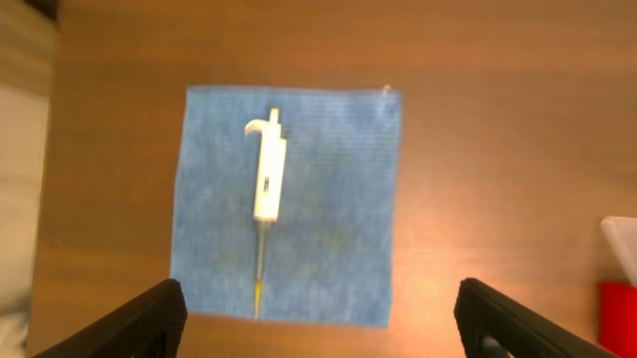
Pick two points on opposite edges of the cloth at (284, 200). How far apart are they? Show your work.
Real size ~ 30.4 cm
Endpoints: (278, 320), (291, 89)
Apparent size = sqrt((291 - 278)**2 + (320 - 89)**2) = 231 px
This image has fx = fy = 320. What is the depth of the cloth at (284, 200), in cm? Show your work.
Distance = focal length * real size / apparent size = 320 * 30.4 / 231 = 42.1 cm
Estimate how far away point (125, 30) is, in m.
0.455
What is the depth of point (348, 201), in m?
0.419
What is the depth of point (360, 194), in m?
0.419
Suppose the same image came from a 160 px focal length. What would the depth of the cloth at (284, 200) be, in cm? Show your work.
Distance = focal length * real size / apparent size = 160 * 30.4 / 231 = 21.1 cm
